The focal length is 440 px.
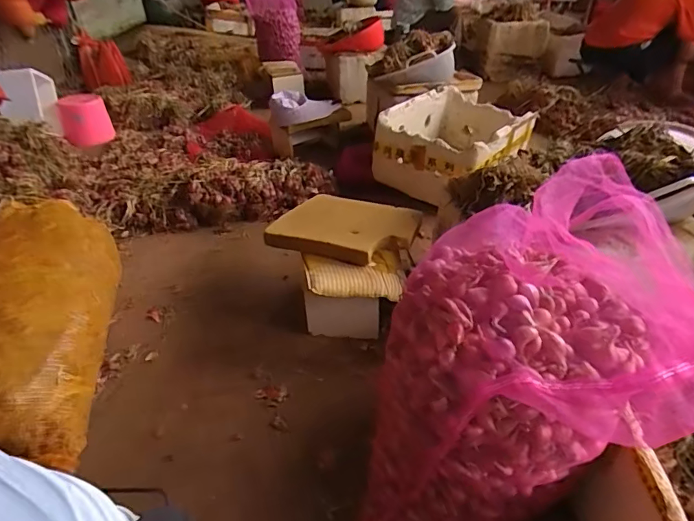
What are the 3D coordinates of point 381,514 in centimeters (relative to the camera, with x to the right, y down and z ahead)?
(6.0, 44.0, 76.6)

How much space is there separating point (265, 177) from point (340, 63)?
1.330 metres

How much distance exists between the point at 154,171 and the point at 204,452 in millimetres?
1208

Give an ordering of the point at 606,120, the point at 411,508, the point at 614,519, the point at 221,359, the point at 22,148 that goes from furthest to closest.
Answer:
1. the point at 606,120
2. the point at 22,148
3. the point at 221,359
4. the point at 411,508
5. the point at 614,519

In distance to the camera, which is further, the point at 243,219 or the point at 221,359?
the point at 243,219

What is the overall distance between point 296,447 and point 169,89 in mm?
2374

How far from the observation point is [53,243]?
1.174m

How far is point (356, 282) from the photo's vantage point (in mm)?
1078

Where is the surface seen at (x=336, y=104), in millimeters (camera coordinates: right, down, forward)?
(-50, -731, 2067)

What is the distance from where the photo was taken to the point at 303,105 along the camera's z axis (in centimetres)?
201.8

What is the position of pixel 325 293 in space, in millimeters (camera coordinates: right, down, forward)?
(-50, 79, 1043)

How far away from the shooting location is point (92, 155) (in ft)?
6.543

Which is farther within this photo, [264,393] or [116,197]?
[116,197]

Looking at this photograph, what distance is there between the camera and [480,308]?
0.595 meters

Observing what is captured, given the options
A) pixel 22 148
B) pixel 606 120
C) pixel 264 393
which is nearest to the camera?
pixel 264 393

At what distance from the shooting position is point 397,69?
6.426 feet

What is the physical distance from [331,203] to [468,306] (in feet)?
2.438

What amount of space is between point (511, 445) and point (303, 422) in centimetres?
52.8

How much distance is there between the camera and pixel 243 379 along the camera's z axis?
1.103 meters

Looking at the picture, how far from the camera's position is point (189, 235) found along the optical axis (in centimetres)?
161.0

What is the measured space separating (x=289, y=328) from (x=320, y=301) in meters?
0.147

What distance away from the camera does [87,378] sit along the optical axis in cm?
95.6
